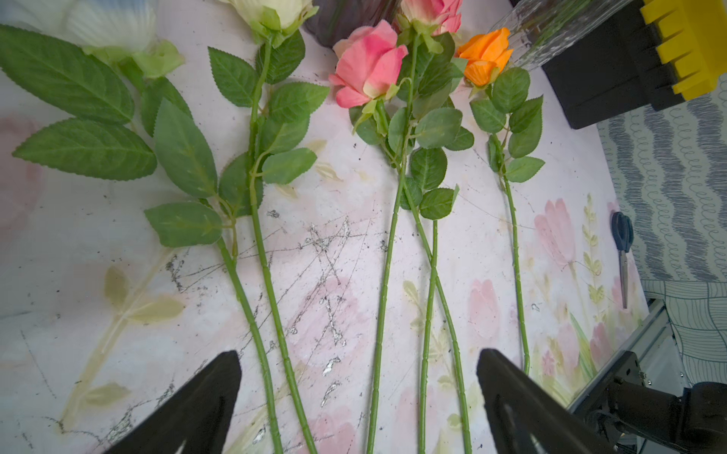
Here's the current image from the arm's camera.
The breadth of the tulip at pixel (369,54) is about 7.4 cm.
